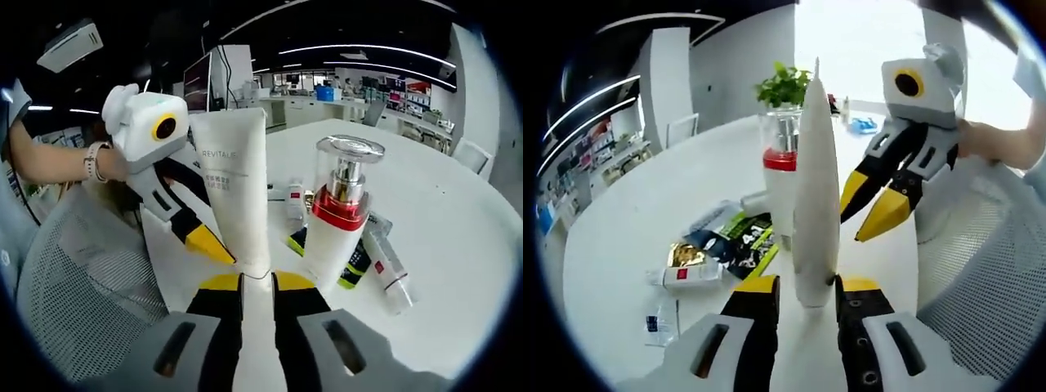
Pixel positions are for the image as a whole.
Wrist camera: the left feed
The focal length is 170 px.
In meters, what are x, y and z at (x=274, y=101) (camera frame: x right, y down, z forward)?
(0.323, -2.064, 3.379)

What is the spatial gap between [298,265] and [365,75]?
19.434 feet

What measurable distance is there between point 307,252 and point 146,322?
219mm

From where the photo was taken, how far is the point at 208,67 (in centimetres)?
44.7

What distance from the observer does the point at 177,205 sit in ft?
0.472

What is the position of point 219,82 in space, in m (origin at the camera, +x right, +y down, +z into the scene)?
(-0.982, -2.768, 3.494)

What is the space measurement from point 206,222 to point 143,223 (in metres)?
0.152

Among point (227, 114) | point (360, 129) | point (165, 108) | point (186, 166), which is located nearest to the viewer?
point (227, 114)

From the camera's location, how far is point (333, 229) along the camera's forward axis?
103 millimetres

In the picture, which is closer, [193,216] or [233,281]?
[233,281]

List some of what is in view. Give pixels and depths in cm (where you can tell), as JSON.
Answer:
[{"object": "red collar", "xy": [339, 220], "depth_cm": 9.8}, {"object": "small clear tube", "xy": [384, 274]}, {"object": "white mesh chair", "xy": [89, 277]}]

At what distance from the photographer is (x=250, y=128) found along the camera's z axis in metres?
0.084

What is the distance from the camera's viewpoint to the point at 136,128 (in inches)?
4.15

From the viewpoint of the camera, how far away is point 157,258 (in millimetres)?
226

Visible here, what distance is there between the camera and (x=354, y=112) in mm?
2357

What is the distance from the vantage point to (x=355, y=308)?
140 millimetres

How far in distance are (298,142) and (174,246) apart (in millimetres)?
522

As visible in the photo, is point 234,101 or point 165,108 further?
point 234,101
